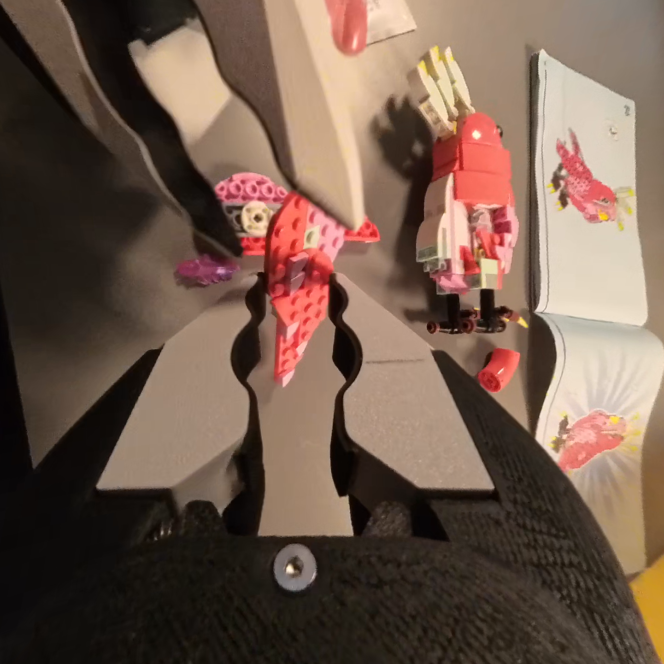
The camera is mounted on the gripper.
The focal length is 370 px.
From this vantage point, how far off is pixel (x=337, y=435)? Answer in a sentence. Pixel (x=337, y=435) lies at roughly 76 millimetres from the camera.
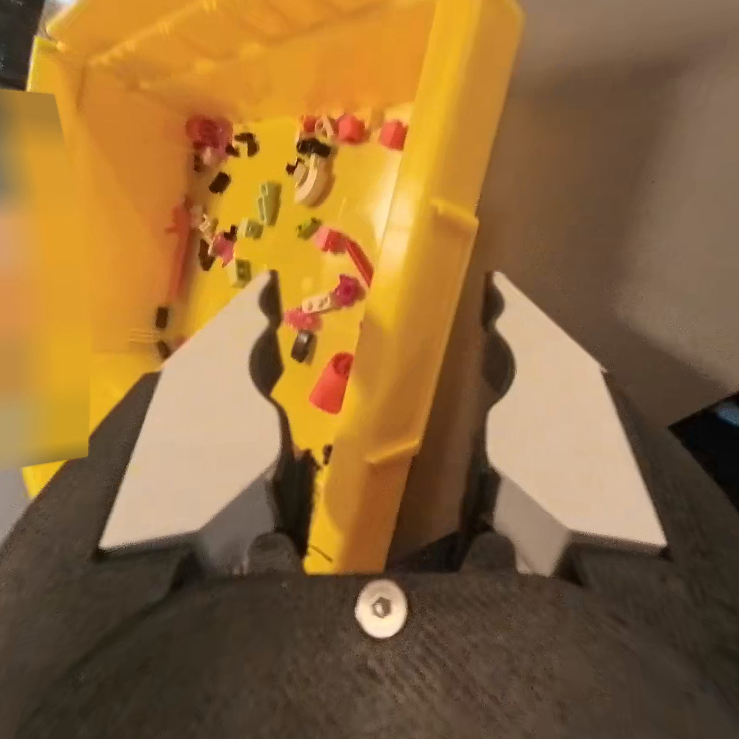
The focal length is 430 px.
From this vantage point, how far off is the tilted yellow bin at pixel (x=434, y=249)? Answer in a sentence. The tilted yellow bin at pixel (x=434, y=249) lies at roughly 118 millimetres from the camera.
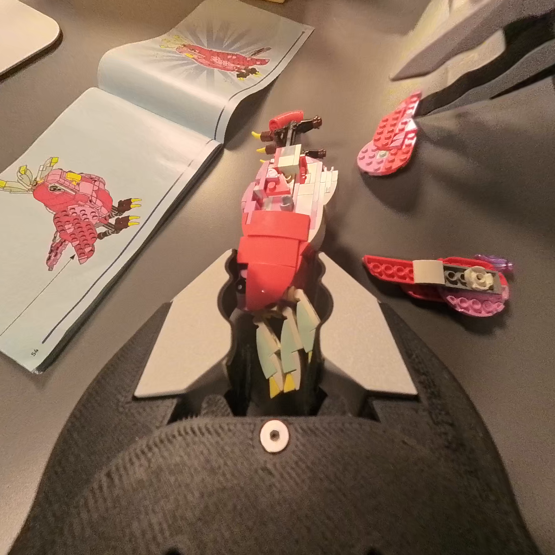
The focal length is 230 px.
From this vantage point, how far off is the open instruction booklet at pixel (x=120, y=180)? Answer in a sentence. The open instruction booklet at pixel (x=120, y=180) lies at roughly 175 millimetres from the camera.
